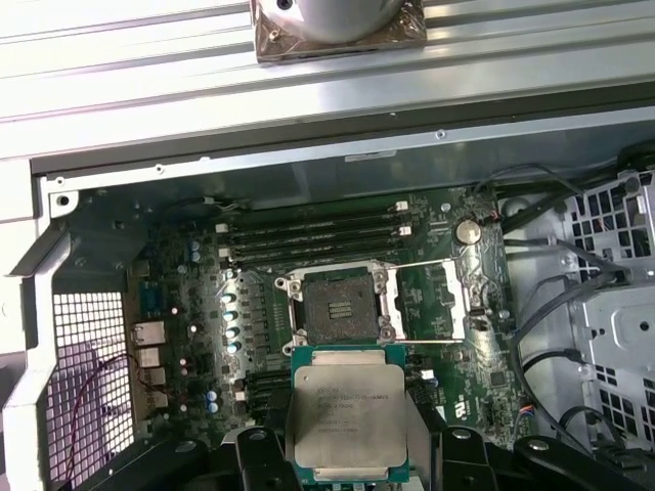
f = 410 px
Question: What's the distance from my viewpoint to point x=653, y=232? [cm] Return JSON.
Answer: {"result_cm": 25.9}

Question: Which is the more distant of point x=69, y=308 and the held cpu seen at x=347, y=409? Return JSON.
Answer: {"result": "point x=69, y=308"}

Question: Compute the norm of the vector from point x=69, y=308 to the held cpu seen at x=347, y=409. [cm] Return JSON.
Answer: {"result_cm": 18.8}

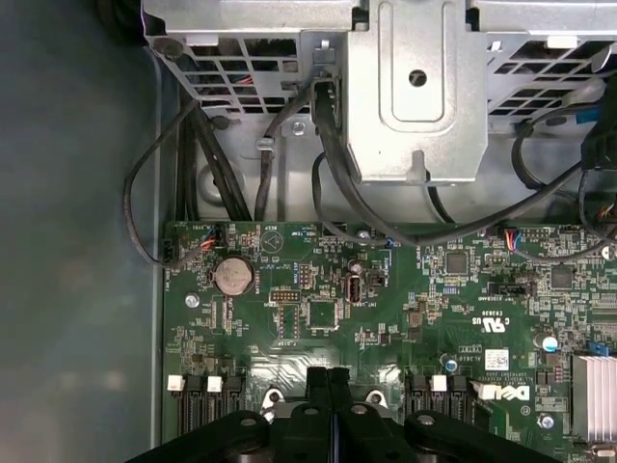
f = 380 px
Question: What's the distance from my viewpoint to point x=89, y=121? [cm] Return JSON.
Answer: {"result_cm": 14.6}

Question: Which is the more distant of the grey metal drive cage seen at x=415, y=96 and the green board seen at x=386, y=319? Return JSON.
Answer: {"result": "green board"}

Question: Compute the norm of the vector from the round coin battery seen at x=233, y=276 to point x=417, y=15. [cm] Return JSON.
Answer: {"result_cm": 14.6}

